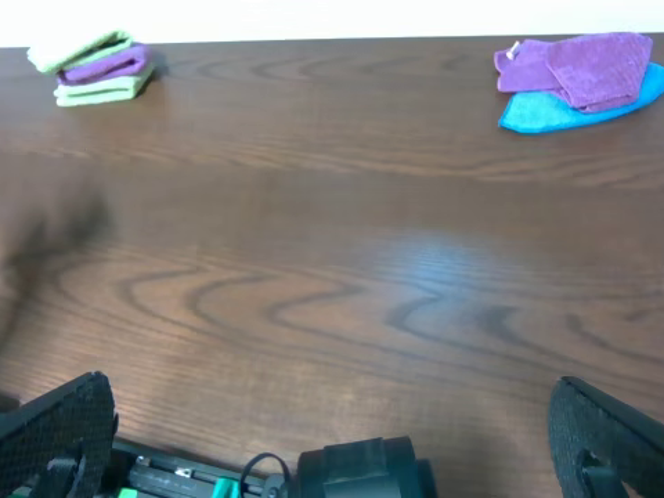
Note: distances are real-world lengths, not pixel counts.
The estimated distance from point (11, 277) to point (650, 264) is 30.0 inches.
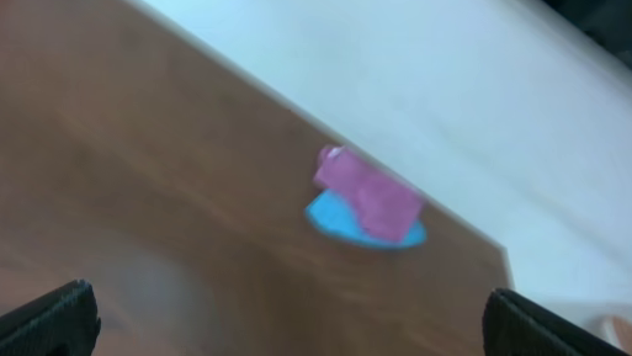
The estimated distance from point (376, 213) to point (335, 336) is 8.6 inches.
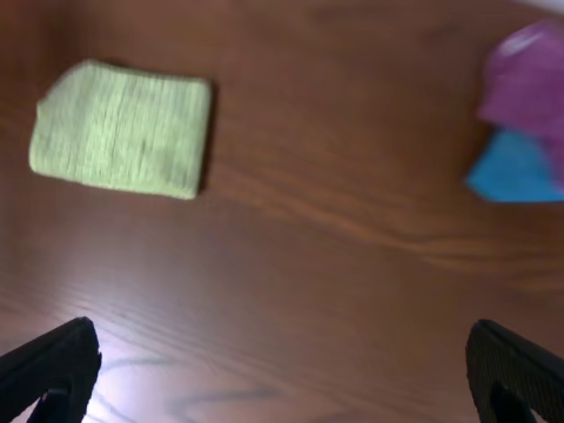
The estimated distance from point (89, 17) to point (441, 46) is 16.4 inches.
